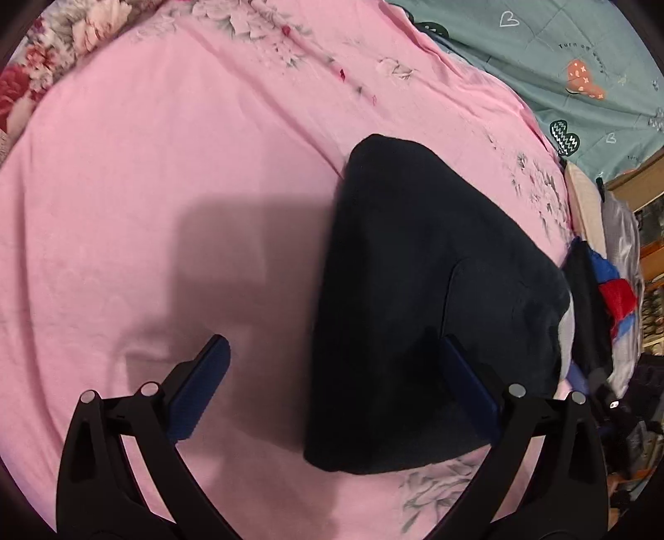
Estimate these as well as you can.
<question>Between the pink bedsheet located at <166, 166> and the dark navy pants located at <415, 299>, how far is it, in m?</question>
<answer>About 0.161 metres</answer>
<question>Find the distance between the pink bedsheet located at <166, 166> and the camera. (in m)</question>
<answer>About 0.125 metres</answer>
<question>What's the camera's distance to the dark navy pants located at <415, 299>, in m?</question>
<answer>About 0.115 metres</answer>
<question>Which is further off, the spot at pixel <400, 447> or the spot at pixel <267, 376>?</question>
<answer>The spot at pixel <267, 376></answer>
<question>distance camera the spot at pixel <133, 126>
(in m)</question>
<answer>About 0.119 metres</answer>
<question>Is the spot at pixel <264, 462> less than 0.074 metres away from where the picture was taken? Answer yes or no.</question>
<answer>No</answer>
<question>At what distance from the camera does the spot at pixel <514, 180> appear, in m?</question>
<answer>About 0.305 metres</answer>
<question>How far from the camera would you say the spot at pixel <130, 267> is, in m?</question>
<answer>About 0.105 metres</answer>
